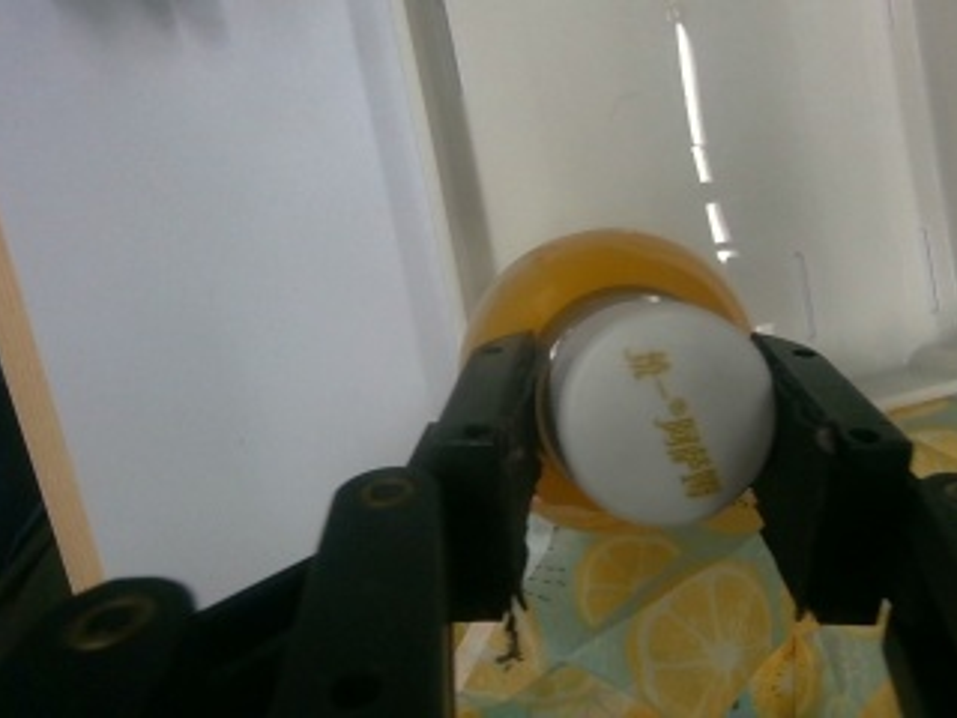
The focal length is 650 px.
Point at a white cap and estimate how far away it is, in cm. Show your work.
Pixel: (662, 396)
Edges: (660, 300), (660, 525)
Size in pixels = 525 - 300 = 225 px
True size ≈ 3.1 cm
Depth = focal length × true size / size in pixels = 650 × 3.1 / 225 = 9.0 cm
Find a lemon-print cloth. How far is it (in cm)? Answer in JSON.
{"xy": [653, 632], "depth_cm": 17.2}
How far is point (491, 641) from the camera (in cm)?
18.7
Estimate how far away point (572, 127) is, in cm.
24.5
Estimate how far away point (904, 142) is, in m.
0.260
